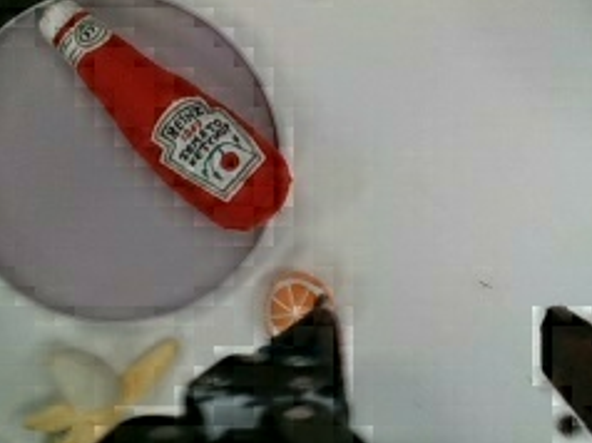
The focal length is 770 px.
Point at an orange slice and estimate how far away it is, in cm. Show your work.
Pixel: (294, 297)
Endpoints: (263, 315), (315, 277)
Apparent size = √((315 − 263)² + (315 − 277)²) = 64 px
Real size ≈ 5.0 cm
Distance from the camera = focal length × real size / apparent size = 770 × 5.0 / 64 = 60.2 cm
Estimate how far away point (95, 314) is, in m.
0.581
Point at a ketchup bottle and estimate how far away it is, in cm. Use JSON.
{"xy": [172, 133], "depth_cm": 53.9}
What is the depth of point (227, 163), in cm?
54.0
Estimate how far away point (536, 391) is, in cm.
60.5
